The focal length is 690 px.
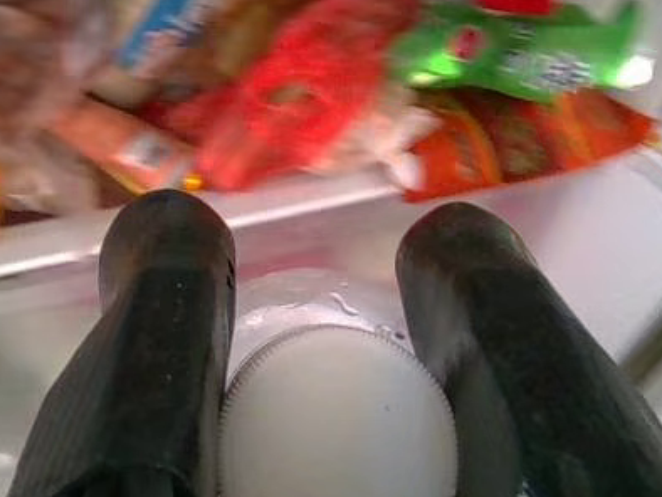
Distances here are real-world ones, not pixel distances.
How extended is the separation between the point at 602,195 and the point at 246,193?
0.315 meters

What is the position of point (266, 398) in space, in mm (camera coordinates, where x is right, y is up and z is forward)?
(-7, -16, 75)

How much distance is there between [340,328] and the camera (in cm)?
7.9

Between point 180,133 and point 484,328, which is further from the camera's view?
point 180,133

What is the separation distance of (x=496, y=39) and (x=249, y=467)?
447 mm

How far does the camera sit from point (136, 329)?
68mm

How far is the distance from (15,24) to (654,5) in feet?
1.428

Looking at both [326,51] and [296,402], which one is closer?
[296,402]

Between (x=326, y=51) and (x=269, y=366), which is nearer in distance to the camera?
(x=269, y=366)

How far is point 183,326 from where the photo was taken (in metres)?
0.070

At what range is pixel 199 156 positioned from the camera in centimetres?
46.7

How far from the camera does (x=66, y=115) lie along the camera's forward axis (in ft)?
1.351

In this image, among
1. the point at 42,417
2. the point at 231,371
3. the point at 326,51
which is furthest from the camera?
the point at 326,51

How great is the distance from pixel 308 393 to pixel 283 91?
1.291 feet

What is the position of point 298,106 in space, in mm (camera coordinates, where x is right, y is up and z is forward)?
(-22, 94, 451)

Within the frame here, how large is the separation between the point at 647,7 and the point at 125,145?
1.274 feet

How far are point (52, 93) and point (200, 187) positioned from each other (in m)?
0.126

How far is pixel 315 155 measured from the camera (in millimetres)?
470

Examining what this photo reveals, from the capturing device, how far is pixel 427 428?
7.6 cm

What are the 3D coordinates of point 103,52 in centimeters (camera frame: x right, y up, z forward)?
(-14.1, 12.1, 41.1)

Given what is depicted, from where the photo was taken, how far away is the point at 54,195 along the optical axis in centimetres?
43.0

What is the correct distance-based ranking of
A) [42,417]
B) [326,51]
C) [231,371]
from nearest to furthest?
[42,417] → [231,371] → [326,51]

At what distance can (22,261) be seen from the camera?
42.5 cm
